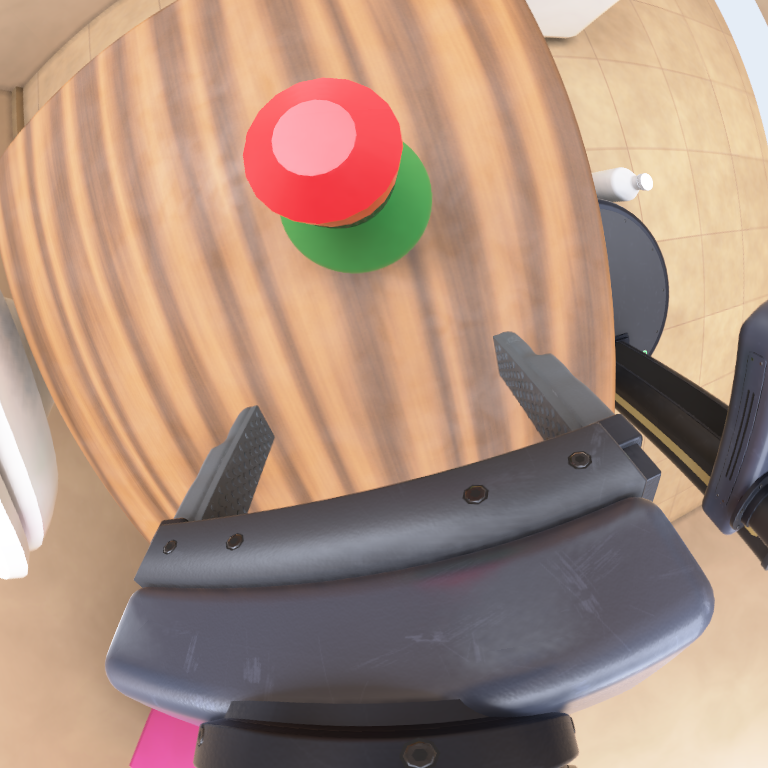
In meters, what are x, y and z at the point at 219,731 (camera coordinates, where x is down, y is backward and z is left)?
(0.044, -0.025, 0.021)

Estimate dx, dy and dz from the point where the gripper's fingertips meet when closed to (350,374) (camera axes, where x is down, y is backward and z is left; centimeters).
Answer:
(-1.0, -11.8, 2.3)

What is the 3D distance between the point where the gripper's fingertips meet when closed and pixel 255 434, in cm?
5.8

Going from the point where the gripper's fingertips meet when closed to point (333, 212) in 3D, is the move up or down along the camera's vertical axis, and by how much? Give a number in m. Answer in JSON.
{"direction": "up", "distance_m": 0.037}

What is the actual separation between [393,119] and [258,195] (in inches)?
1.27

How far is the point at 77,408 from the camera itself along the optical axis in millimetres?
286

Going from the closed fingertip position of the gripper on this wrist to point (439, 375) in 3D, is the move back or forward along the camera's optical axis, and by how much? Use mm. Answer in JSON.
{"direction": "forward", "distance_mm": 119}

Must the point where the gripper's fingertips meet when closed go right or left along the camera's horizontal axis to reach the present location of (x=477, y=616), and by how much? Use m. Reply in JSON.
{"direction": "right", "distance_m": 0.016}

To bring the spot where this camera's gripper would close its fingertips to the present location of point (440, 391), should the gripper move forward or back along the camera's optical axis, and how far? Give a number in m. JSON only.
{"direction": "forward", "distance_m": 0.125}

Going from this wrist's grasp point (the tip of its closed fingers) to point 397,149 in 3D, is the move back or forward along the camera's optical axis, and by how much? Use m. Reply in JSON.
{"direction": "back", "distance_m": 0.097}

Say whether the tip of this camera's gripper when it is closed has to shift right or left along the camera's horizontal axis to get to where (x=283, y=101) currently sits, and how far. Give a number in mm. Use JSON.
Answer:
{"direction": "left", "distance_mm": 16}

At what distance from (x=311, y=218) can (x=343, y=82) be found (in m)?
0.031

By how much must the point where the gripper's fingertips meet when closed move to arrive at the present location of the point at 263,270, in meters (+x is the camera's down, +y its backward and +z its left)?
(-0.087, -0.084, 0.086)

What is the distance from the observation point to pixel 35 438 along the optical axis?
0.278 m

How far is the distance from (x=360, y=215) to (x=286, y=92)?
0.034 m

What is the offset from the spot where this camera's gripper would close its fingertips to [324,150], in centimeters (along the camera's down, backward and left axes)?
(-4.5, 10.2, 0.7)

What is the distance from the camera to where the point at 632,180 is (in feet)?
2.103

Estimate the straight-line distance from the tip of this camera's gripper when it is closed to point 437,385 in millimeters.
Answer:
131

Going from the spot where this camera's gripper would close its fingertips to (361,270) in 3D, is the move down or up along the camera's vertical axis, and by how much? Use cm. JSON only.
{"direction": "up", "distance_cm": 5.6}

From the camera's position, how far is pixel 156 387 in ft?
0.908
